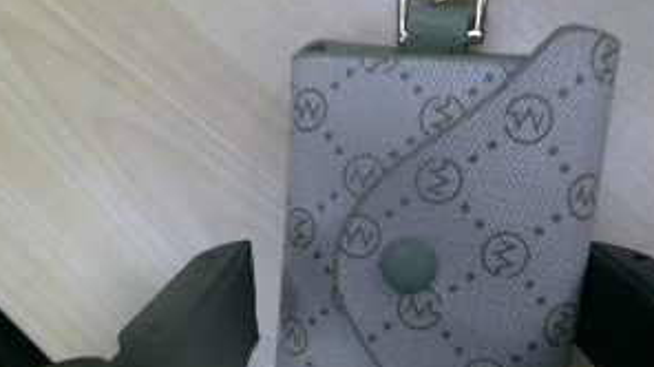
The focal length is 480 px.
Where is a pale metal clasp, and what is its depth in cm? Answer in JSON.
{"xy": [478, 7], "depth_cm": 9.9}
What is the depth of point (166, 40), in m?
0.124
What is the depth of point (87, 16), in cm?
12.9
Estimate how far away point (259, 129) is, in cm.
12.1
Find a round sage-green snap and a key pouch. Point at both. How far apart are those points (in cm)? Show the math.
Round sage-green snap: pixel (407, 266), depth ~ 8.8 cm
Key pouch: pixel (436, 275), depth ~ 8.9 cm
Gap across the image ~ 0.6 cm
Depth gap = 8.9 - 8.8 = 0.1 cm
Total distance = sqrt(gap across the image**2 + depth gap**2) = sqrt(0.6**2 + 0.1**2) = 0.6 cm
